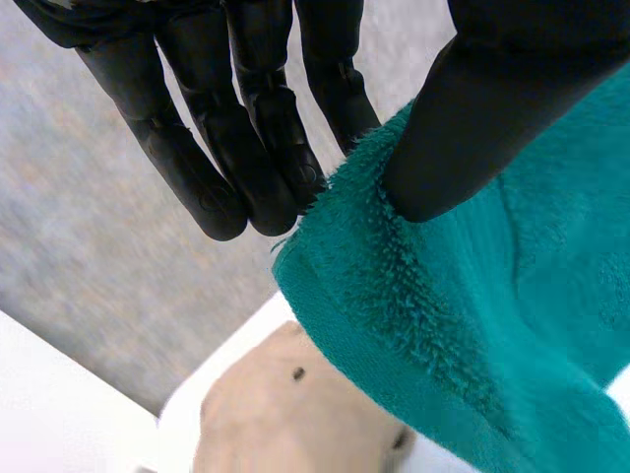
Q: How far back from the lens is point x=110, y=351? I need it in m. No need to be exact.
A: Point x=110, y=351 sits 0.65 m from the camera.
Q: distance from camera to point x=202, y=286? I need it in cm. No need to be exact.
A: Measured from the camera, point x=202, y=286 is 68 cm away.
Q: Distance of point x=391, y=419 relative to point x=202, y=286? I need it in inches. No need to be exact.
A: The estimated distance from point x=391, y=419 to point x=202, y=286 is 17 in.
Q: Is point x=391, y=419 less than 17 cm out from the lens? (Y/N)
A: N
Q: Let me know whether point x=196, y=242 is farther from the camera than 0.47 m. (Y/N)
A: Y
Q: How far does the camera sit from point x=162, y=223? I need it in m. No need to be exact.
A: Looking through the camera, point x=162, y=223 is about 0.63 m away.
